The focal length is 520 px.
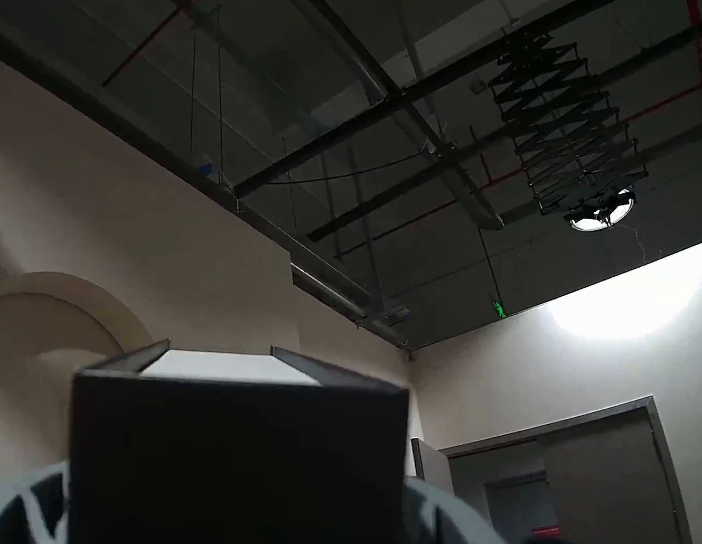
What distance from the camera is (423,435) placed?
3.984 m

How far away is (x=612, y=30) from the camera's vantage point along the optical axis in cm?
444.1

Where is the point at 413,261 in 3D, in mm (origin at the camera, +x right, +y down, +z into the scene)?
(762, -124, 6302)

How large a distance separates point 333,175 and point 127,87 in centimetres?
194.5

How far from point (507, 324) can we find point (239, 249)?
2289 millimetres

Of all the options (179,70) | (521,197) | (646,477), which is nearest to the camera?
(646,477)

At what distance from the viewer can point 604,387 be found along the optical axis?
348.3cm

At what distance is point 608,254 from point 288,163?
14.389ft

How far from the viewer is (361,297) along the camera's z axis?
3.889 m

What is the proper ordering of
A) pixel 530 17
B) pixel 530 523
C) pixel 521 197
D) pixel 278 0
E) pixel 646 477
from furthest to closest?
pixel 521 197 > pixel 530 523 > pixel 530 17 > pixel 278 0 > pixel 646 477

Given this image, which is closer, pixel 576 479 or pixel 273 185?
pixel 576 479

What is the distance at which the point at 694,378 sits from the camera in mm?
3232

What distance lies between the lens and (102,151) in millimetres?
2018

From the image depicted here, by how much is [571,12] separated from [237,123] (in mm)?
3116

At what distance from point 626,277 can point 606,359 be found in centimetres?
59.5

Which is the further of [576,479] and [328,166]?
[328,166]

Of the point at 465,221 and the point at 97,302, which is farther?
the point at 465,221

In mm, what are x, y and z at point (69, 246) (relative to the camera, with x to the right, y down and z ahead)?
(-971, -102, 1665)

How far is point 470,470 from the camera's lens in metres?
5.555

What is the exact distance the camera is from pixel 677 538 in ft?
9.626

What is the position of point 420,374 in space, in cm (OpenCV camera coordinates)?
(57.8, 80.9, 423.7)

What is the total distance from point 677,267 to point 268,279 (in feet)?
8.910

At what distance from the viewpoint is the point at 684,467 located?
10.030 ft
